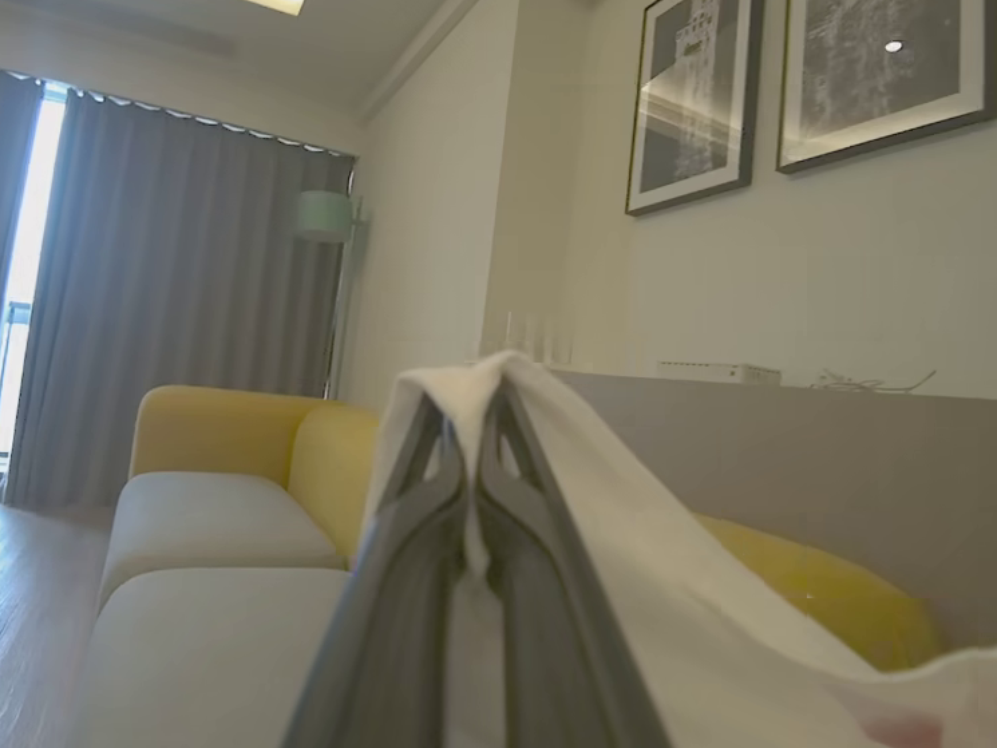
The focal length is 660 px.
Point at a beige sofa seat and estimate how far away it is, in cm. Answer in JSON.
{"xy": [193, 518], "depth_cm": 181.9}
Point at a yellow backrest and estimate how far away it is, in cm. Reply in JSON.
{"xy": [341, 474], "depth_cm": 201.9}
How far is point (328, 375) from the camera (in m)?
3.737
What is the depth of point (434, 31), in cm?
274.2
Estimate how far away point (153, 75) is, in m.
3.378
